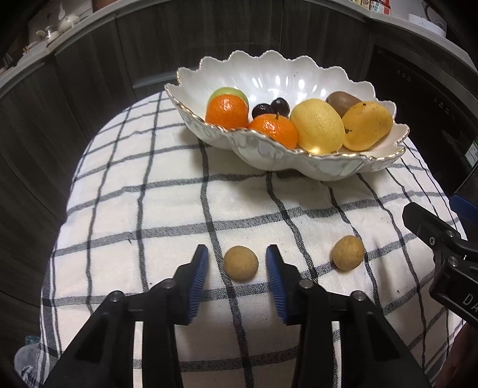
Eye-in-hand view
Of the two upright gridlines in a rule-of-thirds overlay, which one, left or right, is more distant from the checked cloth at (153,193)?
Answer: Right
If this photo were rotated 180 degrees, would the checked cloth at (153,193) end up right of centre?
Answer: Yes
